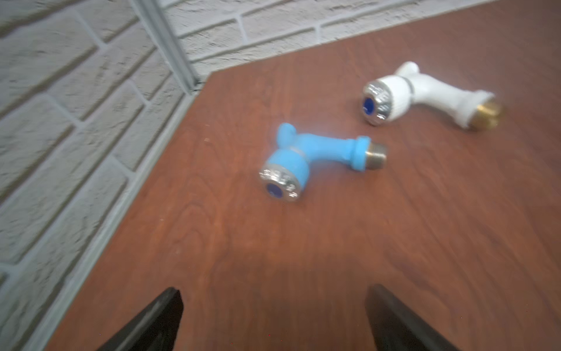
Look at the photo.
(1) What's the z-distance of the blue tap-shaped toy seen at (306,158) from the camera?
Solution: approx. 16.8 cm
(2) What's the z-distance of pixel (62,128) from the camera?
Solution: approx. 23.2 cm
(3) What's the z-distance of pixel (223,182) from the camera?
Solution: approx. 22.0 cm
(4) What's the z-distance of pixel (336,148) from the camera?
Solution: approx. 16.8 cm
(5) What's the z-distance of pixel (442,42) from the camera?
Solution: approx. 25.9 cm
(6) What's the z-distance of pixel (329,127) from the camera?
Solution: approx. 22.0 cm
